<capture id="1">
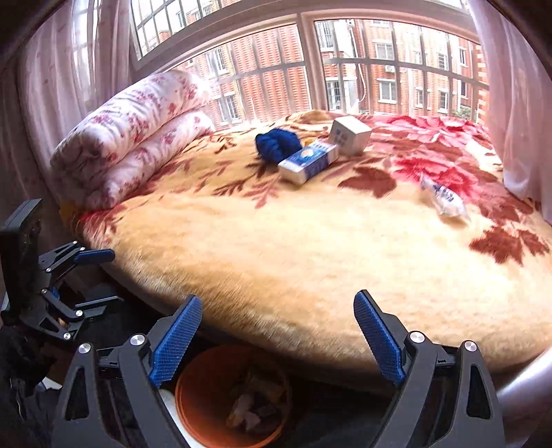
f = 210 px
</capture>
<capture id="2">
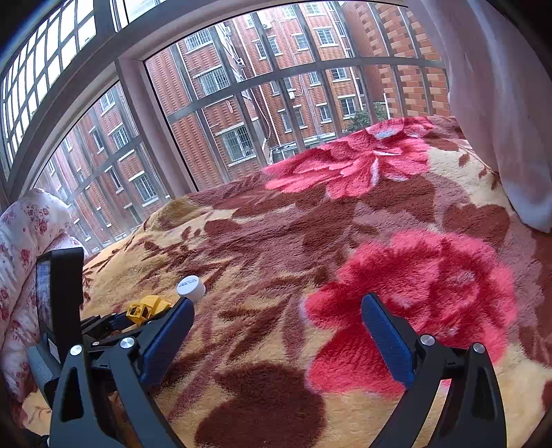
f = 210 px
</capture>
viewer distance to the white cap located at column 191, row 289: 21.2 cm.
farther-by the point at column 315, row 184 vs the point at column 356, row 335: 18.6 cm.
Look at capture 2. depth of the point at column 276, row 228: 27.3 cm.
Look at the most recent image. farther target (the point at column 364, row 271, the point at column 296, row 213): The point at column 296, row 213.
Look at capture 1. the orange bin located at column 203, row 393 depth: 38.5 cm.
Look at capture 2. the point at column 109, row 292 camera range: 27.9 cm.
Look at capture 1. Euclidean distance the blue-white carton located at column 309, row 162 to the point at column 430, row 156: 29.0 cm.
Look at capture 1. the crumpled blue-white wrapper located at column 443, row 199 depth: 23.9 cm.
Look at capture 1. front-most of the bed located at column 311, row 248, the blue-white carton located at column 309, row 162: The bed.
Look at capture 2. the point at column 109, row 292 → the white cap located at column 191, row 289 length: 21.7 cm.
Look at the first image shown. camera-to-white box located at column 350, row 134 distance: 36.0 cm.
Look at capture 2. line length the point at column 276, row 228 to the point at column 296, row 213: 3.9 cm.
